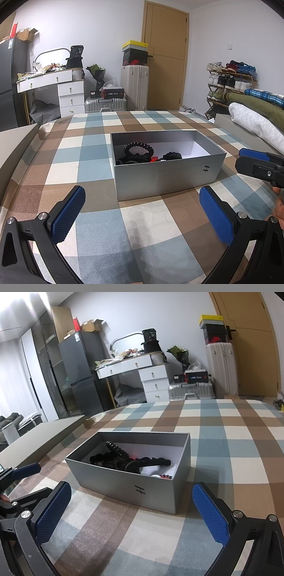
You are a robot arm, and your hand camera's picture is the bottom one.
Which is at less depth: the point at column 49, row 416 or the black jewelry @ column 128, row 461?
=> The black jewelry @ column 128, row 461.
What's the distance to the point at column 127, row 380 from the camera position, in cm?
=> 227.1 centimeters.
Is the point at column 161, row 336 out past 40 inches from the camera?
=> Yes.
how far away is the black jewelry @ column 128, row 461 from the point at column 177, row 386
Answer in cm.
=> 134.9 centimeters.
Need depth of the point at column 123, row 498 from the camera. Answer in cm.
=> 19.0 centimeters.
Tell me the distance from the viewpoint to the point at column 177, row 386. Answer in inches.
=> 55.1 inches.
